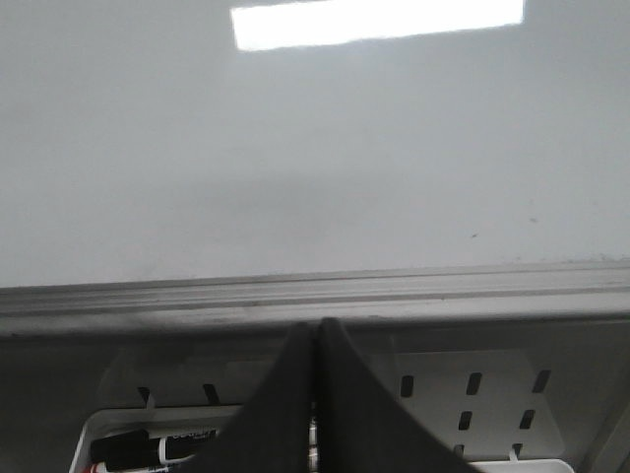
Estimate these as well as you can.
Q: What distance separates the white perforated tray at <491, 394> from the camera? Reply in plain English.
A: 26 cm, roughly.
Q: I need to know which is nearer the camera, pixel <361, 83> or pixel <356, 392>. Reply in plain English.
A: The closer one is pixel <356, 392>.
Q: what depth is pixel <129, 167> at
Reply in plain English.
A: 21 cm.
Q: Range to pixel <544, 242>? Reply in plain English.
A: Roughly 19 cm from the viewpoint.
Q: Guess how far pixel <211, 96> is from the lens. Reply in plain English.
A: Estimated at 21 cm.
Q: How far from the camera would you say pixel <191, 102> is? Reply in plain English.
A: It's 21 cm away.
Q: camera to pixel <199, 198> distance pls
Reply in plain English.
A: Around 20 cm.
Q: Measure the white perforated tray at <491, 394> to pixel <199, 198>, straight line. Reply in plain English.
A: Approximately 18 cm.
